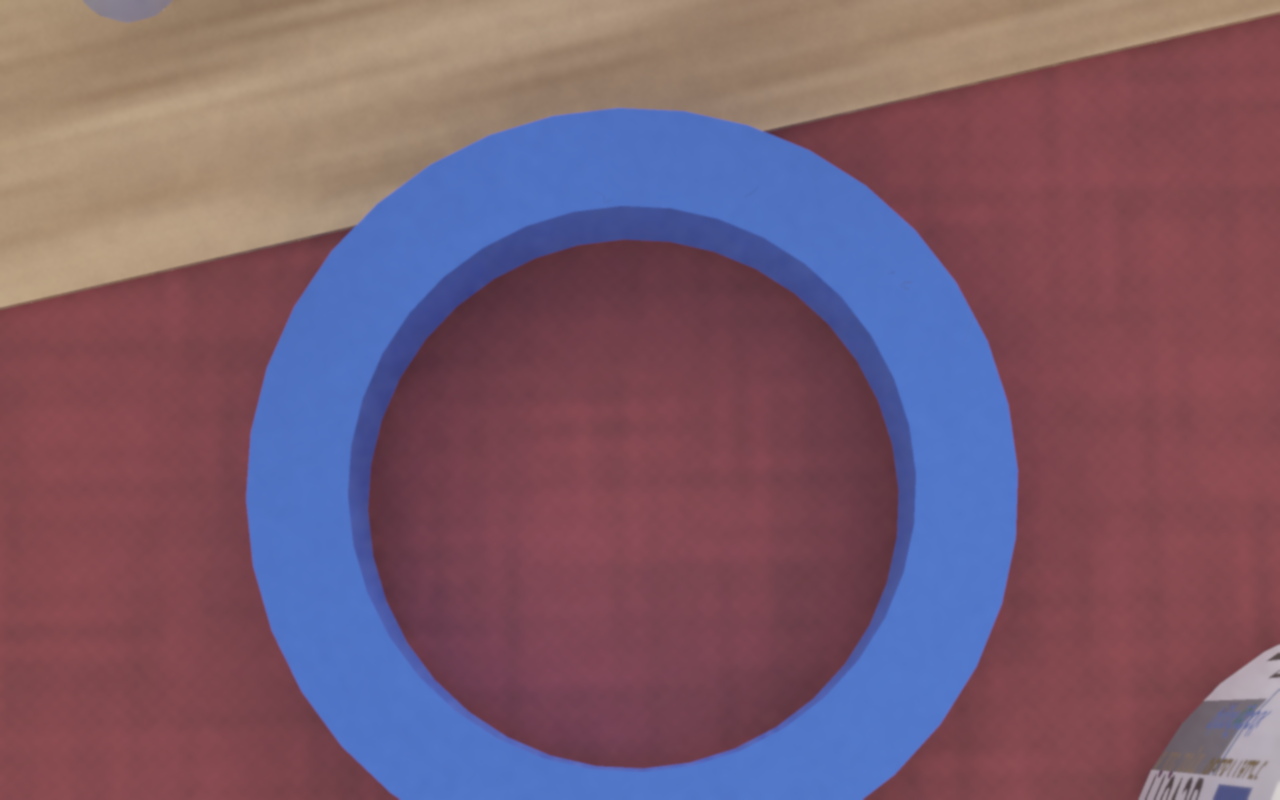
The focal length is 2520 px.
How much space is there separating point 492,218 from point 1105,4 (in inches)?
3.87

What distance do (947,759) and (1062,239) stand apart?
7.7 centimetres

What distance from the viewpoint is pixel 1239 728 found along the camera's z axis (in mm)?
316

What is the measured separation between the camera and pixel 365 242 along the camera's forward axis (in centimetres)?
34.2

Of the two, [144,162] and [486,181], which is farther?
[144,162]

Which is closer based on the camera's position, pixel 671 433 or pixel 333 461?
pixel 333 461

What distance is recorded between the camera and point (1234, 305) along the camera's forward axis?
36.6 cm

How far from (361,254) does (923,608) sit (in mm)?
89

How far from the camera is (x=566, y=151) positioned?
343mm

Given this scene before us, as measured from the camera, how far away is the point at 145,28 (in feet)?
1.215

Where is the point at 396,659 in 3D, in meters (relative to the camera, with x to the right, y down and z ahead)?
(-0.032, 0.034, 0.335)

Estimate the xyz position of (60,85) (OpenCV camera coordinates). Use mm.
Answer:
(-85, -46, 369)

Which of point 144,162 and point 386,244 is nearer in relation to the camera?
point 386,244

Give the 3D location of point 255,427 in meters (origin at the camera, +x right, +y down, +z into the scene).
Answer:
(-0.052, 0.004, 0.339)

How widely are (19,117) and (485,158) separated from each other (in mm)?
75

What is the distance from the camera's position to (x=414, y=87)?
1.211ft

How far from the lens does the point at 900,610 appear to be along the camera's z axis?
13.19 inches

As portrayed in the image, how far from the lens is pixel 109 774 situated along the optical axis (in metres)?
0.358

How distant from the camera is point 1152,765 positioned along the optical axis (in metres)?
0.358

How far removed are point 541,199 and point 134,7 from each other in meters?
0.060

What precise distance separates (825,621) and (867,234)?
57mm
